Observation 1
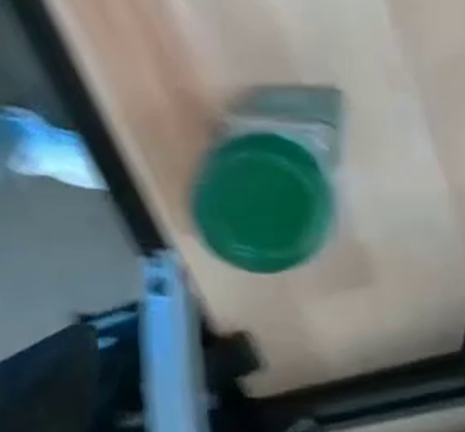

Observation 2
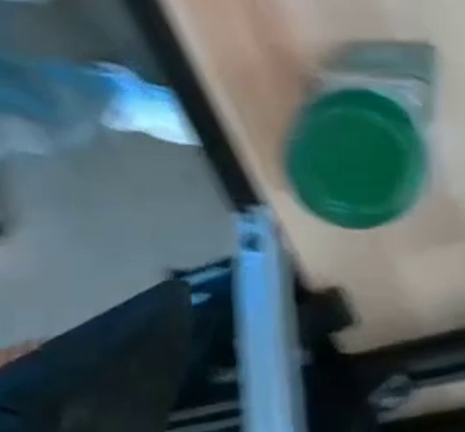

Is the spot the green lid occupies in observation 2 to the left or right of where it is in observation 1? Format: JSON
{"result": "right"}
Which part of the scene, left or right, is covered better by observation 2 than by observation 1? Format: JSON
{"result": "left"}
